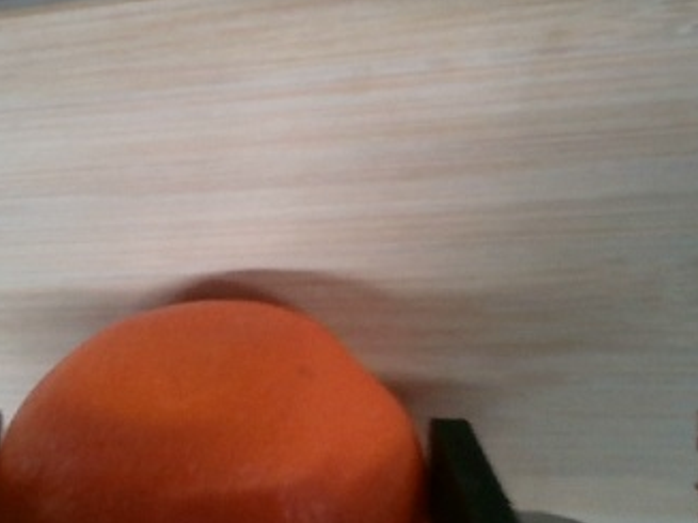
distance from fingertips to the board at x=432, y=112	84 millimetres
